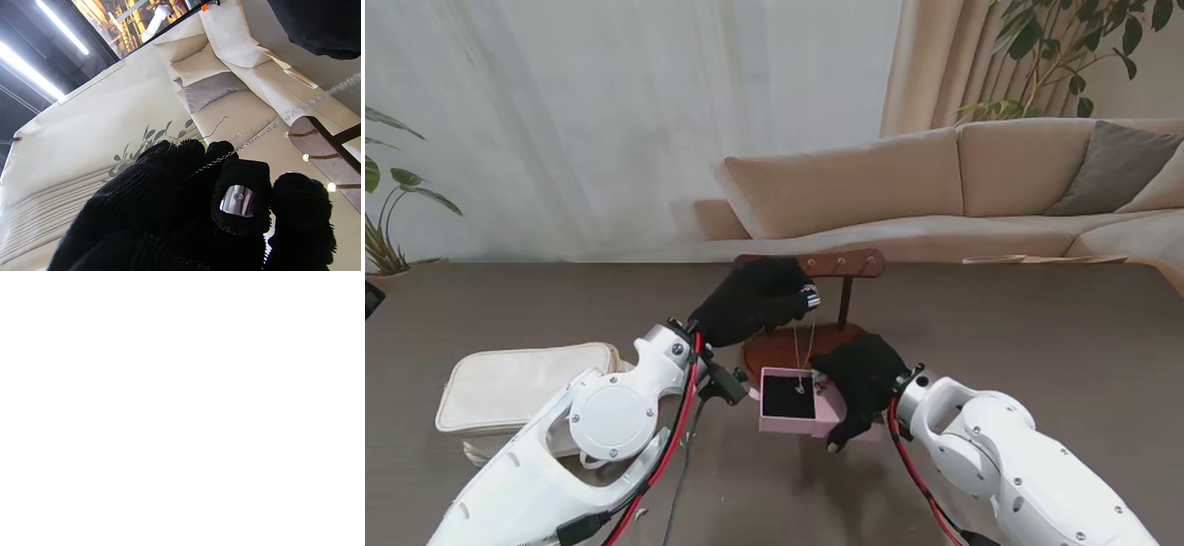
The 3D distance between the wooden stand at (337, 165) and the spot at pixel (255, 131) comes to 0.35 m.
The 3D distance between the spot at pixel (50, 205) and the spot at pixel (311, 150) comes to 0.69 m.
The 3D distance between the spot at pixel (297, 131) and the spot at pixel (346, 260) comes to 0.24 m.
